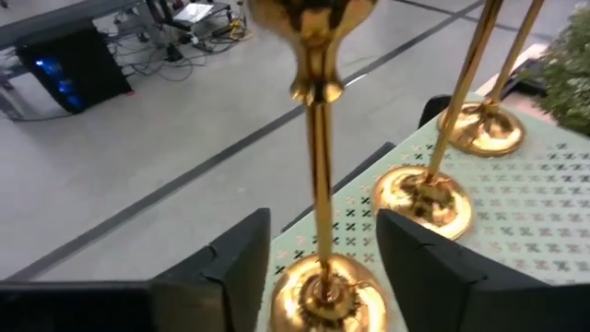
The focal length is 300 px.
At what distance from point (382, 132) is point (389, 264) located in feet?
5.344

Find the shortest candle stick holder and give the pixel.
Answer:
[317, 158]

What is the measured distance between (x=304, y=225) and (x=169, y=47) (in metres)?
2.718

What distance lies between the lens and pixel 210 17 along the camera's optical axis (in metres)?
2.734

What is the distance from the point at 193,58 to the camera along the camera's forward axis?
8.118 feet

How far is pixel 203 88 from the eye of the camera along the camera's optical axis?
85.22 inches

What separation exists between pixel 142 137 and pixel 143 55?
1.100m

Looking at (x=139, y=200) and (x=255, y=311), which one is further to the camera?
(x=139, y=200)

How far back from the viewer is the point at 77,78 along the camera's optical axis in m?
1.994

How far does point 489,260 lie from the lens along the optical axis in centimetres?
6.7

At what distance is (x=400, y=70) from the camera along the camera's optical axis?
2044 millimetres

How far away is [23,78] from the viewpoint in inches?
94.53

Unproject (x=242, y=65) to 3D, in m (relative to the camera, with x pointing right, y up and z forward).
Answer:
(-0.427, 0.804, 2.331)

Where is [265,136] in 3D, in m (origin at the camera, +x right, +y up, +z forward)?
(-0.184, 0.190, 1.743)

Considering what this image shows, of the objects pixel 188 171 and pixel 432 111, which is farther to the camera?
pixel 188 171

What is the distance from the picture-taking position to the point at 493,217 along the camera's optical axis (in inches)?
8.18

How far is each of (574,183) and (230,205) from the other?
1.330 m

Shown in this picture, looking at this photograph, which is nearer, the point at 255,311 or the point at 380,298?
the point at 255,311
